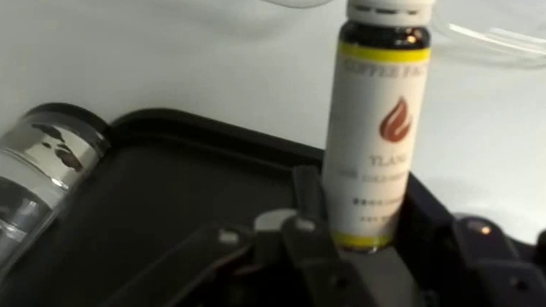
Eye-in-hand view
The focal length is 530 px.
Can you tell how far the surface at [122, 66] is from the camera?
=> 0.383m
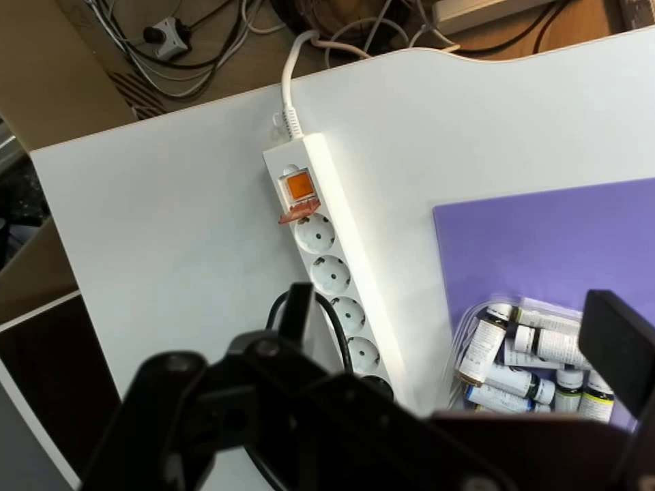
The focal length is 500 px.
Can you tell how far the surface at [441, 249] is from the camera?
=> 0.457m
